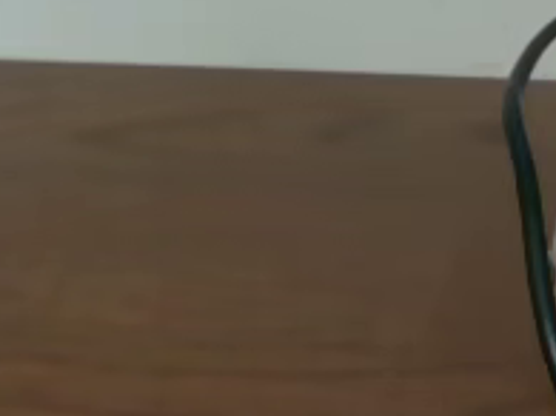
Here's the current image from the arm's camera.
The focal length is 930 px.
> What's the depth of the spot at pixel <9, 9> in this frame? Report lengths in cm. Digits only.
61.4
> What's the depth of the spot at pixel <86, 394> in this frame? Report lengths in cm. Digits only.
35.1
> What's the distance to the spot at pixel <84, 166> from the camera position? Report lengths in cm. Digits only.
50.3
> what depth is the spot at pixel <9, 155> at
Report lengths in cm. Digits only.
51.7
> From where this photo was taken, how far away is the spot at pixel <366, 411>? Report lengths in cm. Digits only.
33.8
